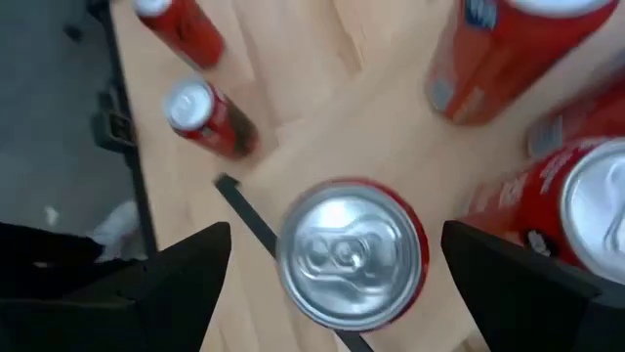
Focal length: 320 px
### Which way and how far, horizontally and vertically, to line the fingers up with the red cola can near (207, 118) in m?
left: 0.111 metres and up: 0.001 metres

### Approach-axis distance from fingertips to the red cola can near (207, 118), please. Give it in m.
0.214 metres

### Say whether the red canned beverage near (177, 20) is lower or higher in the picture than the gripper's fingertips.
higher

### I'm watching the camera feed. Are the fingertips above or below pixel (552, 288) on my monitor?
above

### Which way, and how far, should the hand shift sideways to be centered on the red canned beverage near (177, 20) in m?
left: 0.161 metres

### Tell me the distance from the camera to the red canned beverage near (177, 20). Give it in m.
0.356 metres

